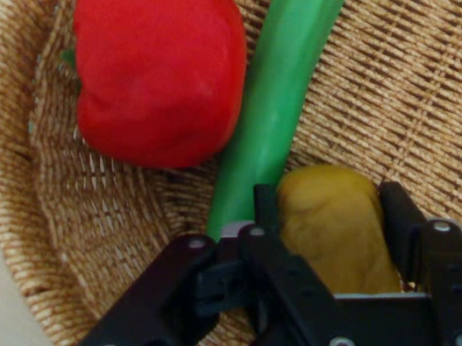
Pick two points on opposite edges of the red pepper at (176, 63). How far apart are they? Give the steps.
Real span ~ 6.0 cm
Endpoints: (76, 63), (245, 63)
Apparent span = 245 - 76 = 169 px
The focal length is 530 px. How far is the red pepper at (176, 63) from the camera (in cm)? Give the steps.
Distance from the camera = focal length * real span / apparent span = 530 * 6.0 / 169 = 18.8 cm
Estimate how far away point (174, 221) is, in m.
0.236
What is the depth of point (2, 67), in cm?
18.6
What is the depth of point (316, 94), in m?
0.248
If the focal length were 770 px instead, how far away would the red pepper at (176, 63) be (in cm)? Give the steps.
Distance from the camera = focal length * real span / apparent span = 770 * 6.0 / 169 = 27.3 cm
